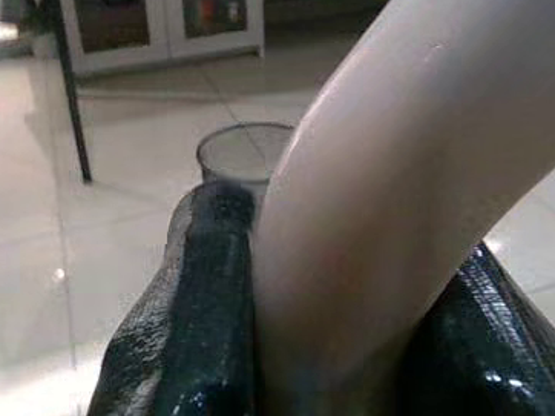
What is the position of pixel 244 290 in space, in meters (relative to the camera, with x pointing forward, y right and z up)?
(0.066, -0.004, -0.009)

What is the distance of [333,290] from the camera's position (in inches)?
2.45

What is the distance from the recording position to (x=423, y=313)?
0.215 ft

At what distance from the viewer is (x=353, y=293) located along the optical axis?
6.2 cm

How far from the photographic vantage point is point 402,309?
6.4 cm

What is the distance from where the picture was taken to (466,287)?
66mm

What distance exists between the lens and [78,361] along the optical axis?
1017 mm

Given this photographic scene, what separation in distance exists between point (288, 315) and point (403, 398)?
0.017 m

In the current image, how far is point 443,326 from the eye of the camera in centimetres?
6.3

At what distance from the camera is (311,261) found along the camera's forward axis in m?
0.062

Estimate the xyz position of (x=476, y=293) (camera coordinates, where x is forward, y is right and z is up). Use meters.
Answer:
(0.065, 0.020, -0.009)
